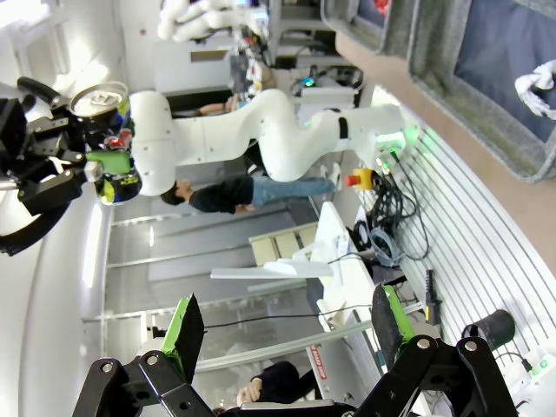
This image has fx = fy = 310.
Q1. Tell me the distance between the camera and the spot at <148, 49>.
A1. 4.59 metres

Q2. What's the range from the camera to the spot at <118, 62>?
A2. 4.19 metres

Q3. Depth reading at the spot at <387, 177>?
A3. 0.90 metres

Q4. Could you work out the distance between the spot at <387, 177> and the spot at <118, 62>?
A4. 4.92 metres

Q5. How far do you reckon the spot at <43, 319> is from the spot at <393, 178>?
A5. 2.23 metres

Q6. Compared with the spot at <62, 295>, is the spot at <453, 22> closer to the camera? (yes/no)
A6. yes

